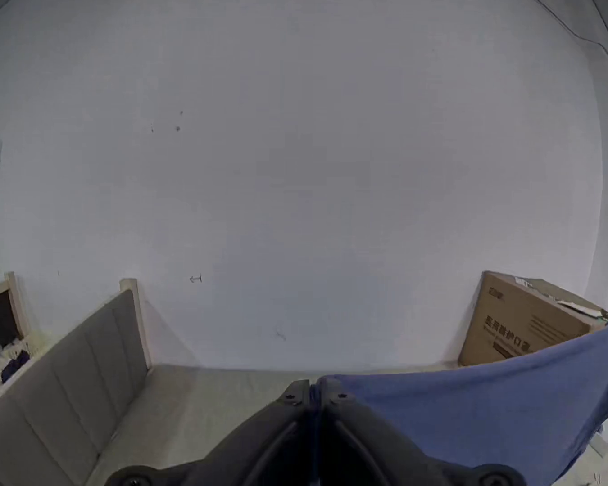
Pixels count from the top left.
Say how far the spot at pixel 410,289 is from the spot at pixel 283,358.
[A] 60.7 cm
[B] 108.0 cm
[A]

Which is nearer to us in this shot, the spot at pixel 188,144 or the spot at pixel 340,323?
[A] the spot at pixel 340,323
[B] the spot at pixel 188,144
[B]

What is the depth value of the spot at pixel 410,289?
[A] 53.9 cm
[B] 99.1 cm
[B]

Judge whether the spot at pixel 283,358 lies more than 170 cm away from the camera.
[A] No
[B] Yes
[A]

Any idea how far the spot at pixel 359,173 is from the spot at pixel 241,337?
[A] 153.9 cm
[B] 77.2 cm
[B]

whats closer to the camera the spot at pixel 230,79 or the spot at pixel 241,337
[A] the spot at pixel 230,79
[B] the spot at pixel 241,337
[A]

